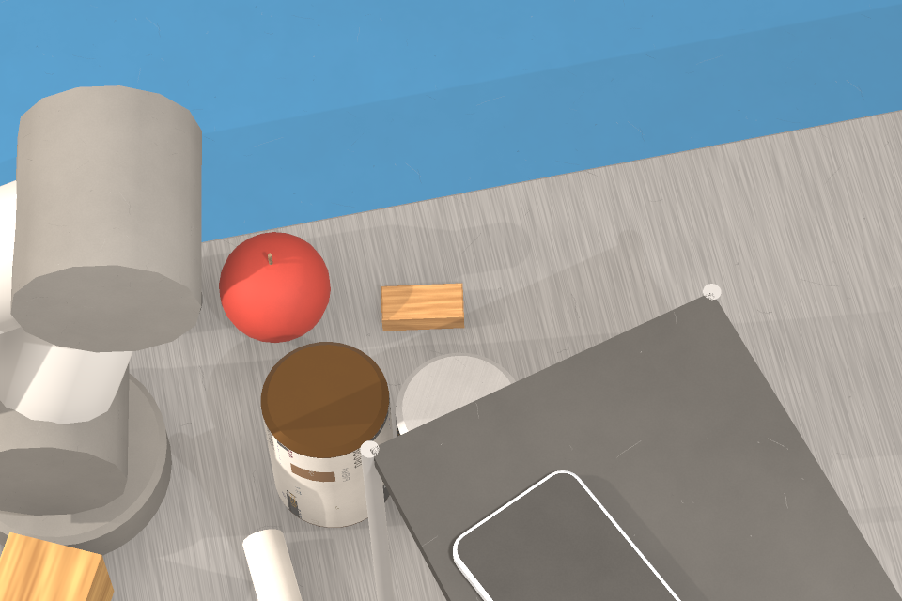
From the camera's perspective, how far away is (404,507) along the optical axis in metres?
1.352

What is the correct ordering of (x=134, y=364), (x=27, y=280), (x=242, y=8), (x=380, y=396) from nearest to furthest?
(x=27, y=280) → (x=380, y=396) → (x=134, y=364) → (x=242, y=8)

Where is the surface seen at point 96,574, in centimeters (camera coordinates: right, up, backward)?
(-20.5, -15.8, -161.1)

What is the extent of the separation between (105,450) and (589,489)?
33.9 centimetres

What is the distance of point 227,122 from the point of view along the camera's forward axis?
268.9cm

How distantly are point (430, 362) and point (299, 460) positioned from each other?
0.311 feet

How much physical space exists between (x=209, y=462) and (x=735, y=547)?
1.513 ft

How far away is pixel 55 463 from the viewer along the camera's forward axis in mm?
1568

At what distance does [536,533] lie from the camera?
4.381 ft

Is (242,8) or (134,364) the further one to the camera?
(242,8)

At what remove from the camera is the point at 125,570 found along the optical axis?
1670mm

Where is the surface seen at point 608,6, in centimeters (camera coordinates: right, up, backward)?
(15.5, 29.0, -274.2)

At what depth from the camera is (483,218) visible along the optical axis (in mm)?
1778

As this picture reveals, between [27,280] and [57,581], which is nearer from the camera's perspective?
[27,280]

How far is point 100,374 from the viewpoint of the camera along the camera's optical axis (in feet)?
4.961

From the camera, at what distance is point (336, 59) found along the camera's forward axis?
8.922ft

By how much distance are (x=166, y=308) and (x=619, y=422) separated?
23.6 centimetres
